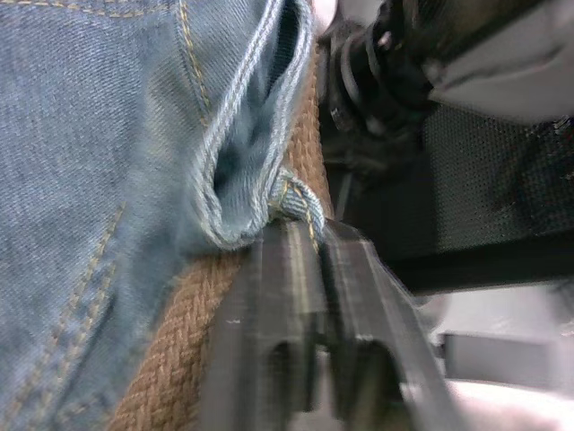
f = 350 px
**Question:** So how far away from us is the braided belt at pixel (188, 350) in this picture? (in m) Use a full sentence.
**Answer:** Relative to the camera, the braided belt at pixel (188, 350) sits at a depth of 0.074 m.

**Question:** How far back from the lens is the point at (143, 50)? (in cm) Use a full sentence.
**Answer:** From the lens, the point at (143, 50) is about 11.1 cm away.

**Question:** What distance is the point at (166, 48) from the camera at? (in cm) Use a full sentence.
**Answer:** From the viewpoint of this photo, the point at (166, 48) is 10.5 cm away.

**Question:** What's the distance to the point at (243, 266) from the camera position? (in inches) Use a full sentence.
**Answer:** The point at (243, 266) sits 2.9 in from the camera.

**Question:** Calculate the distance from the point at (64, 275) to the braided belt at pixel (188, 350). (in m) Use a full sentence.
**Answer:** The braided belt at pixel (188, 350) lies at a distance from the point at (64, 275) of about 0.050 m.

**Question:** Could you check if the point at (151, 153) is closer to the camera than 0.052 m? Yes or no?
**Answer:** No

